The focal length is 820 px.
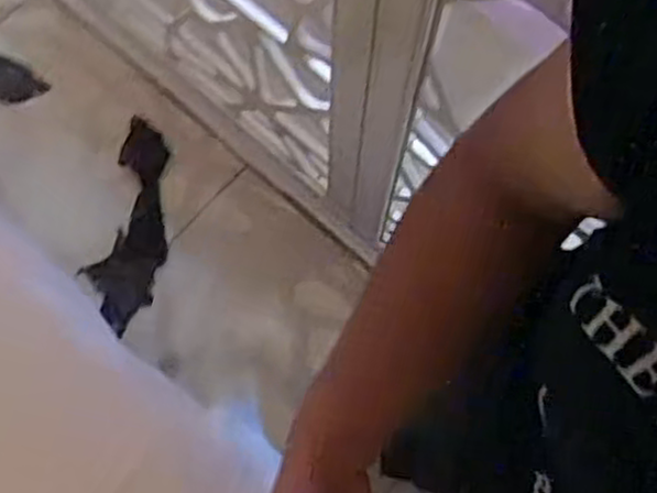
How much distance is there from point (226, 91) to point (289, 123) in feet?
0.562

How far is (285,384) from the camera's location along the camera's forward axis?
1201 mm

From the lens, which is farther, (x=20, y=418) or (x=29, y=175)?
(x=29, y=175)

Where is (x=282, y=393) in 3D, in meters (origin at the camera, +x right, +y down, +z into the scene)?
(-0.068, 0.215, 1.197)

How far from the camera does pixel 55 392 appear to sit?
992 mm

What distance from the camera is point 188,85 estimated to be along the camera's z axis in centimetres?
145.7

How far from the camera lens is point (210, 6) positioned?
44.70 inches

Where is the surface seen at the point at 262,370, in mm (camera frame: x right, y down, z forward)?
(-97, 182, 1198)

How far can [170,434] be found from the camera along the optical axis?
1.013 m

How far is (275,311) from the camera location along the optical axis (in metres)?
1.424

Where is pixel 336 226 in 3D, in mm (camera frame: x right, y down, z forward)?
(13, -35, 1405)

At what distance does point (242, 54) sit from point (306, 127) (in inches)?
5.72

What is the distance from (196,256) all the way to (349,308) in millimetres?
280

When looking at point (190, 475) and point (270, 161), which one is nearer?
point (190, 475)

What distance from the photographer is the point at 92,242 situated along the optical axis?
145.3cm

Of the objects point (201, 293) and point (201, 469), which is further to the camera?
point (201, 293)

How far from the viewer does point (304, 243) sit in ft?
4.642

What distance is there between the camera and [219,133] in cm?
146.7

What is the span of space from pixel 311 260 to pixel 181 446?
0.489 m

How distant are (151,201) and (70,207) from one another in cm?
16.1

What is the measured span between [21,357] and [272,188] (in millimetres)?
579
